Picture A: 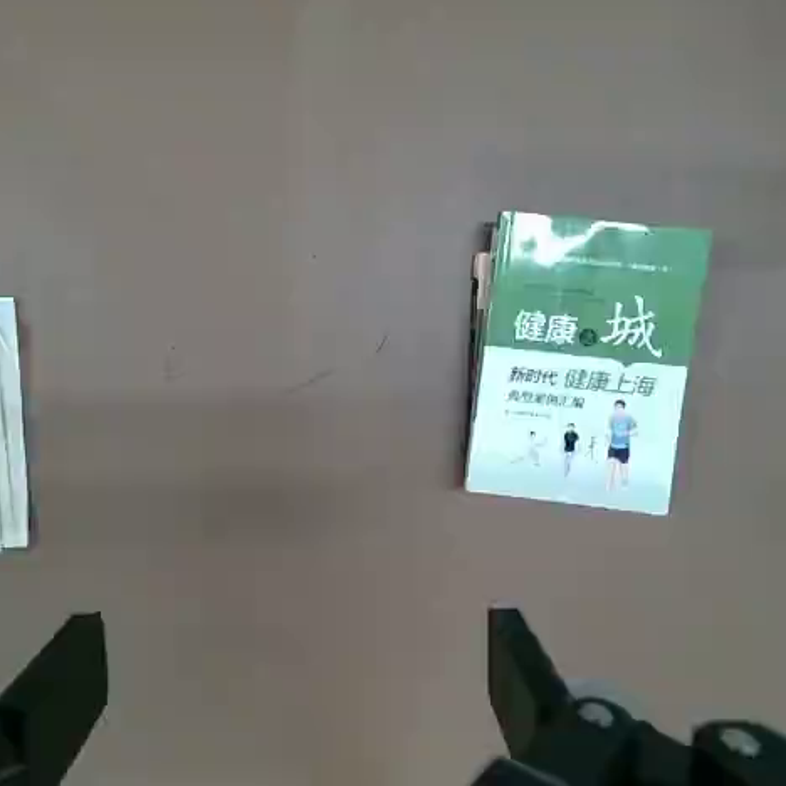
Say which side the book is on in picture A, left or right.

Right.

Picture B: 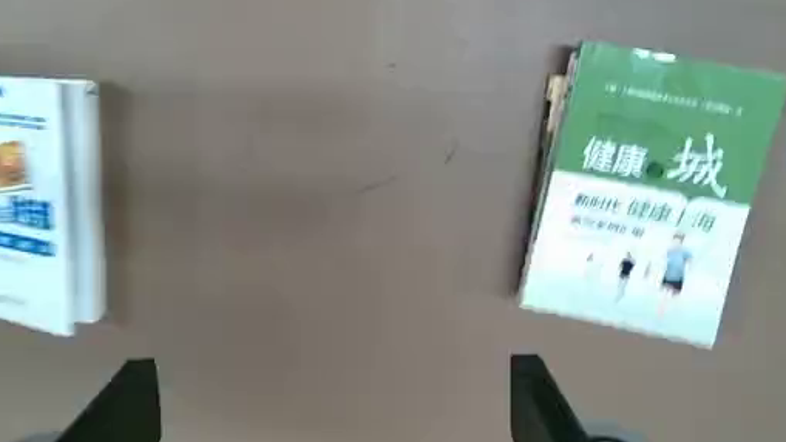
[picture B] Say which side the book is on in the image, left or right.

Right.

